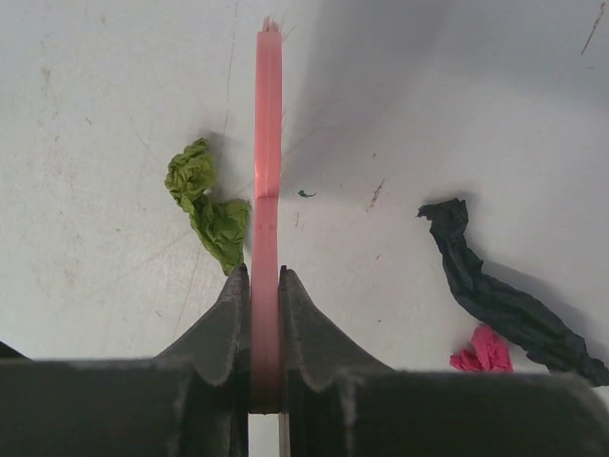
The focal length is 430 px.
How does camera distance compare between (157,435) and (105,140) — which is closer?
(157,435)

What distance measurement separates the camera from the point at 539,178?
25.4 cm

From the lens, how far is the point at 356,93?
27.2 centimetres

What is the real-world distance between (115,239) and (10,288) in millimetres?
143

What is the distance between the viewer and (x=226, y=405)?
0.06 meters

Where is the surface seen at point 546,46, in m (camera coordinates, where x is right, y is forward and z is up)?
(0.129, 0.241, 0.098)

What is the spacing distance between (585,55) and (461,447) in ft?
0.88

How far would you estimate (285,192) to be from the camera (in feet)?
0.97

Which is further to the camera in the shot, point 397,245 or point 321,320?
point 397,245

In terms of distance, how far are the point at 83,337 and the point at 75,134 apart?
0.18 m

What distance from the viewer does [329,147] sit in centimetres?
28.3

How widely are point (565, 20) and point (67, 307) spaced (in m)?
0.42

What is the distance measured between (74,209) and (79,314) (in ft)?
0.31

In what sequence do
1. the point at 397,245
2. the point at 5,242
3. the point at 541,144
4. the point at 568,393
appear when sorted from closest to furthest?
the point at 568,393 < the point at 541,144 < the point at 397,245 < the point at 5,242

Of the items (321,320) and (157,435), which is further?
(321,320)

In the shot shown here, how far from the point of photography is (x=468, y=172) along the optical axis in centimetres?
26.3

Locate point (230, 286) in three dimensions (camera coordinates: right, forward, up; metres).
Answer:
(-0.022, 0.123, -0.017)

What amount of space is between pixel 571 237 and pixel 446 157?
3.22 inches

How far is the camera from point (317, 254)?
29.9cm

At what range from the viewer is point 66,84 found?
331 millimetres

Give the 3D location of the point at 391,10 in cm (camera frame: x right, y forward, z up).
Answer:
(5.1, 25.8, 12.9)

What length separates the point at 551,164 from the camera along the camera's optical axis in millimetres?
251

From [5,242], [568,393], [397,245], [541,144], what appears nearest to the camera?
[568,393]
